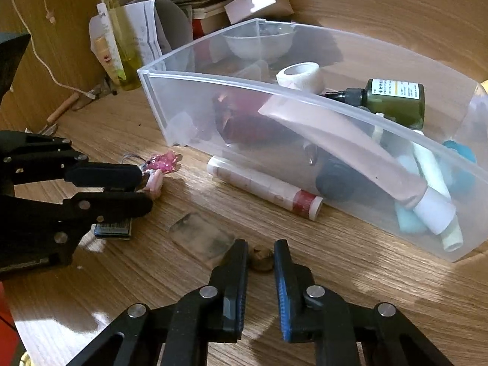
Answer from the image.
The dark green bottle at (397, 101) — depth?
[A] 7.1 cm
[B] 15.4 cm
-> B
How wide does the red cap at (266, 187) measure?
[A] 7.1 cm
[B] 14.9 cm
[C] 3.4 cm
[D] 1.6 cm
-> D
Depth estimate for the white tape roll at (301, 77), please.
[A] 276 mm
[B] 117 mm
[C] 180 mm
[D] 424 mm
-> C
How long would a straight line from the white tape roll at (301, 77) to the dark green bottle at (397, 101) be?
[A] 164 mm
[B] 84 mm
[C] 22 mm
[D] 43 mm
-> B
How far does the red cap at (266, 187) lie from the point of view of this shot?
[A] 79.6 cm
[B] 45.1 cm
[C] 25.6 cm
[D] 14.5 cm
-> D
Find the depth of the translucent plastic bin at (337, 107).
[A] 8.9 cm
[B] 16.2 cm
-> A
